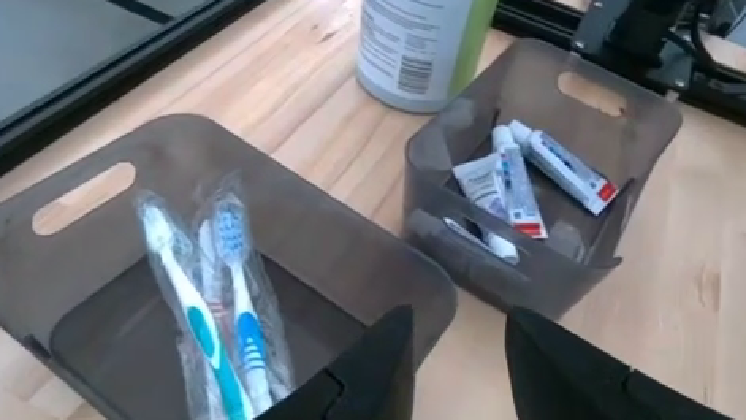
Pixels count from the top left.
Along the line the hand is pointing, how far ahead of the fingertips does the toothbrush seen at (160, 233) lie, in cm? 16.1 cm
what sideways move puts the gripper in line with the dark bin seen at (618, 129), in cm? 15.2 cm to the right
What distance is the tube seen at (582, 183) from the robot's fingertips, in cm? 32.6 cm
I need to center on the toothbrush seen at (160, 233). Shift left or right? Left
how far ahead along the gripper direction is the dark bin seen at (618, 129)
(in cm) 32.3 cm
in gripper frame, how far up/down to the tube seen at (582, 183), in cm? 3.7 cm down
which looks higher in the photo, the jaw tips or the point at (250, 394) The jaw tips
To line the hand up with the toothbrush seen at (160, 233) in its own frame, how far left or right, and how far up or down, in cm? 14.7 cm to the left and 3.2 cm down
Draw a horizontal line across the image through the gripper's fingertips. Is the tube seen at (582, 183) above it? Yes
